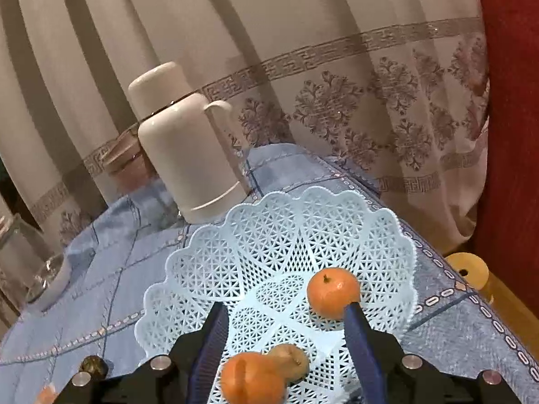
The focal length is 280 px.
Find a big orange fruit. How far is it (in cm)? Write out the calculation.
Location: (333, 289)
Edge pixels: (314, 311), (351, 273)
Size in pixels = √((351 − 314)² + (311 − 273)²) = 53 px
Physical size ≈ 3.8 cm
Distance = focal length × physical size / size in pixels = 280 × 3.8 / 53 = 20.1 cm
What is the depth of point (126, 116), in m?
0.52
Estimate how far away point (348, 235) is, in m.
0.24
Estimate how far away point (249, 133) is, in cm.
61.5
